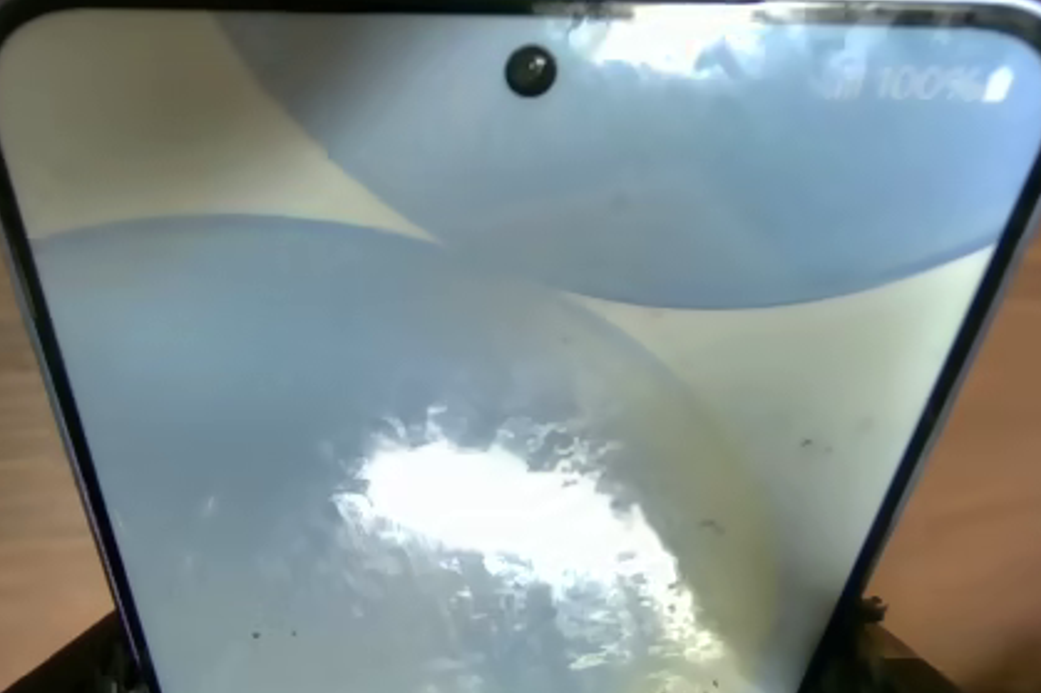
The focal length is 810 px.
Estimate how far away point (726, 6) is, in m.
0.052
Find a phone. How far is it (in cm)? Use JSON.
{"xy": [515, 259], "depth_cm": 6.1}
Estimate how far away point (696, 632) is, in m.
0.083
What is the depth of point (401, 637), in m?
0.083
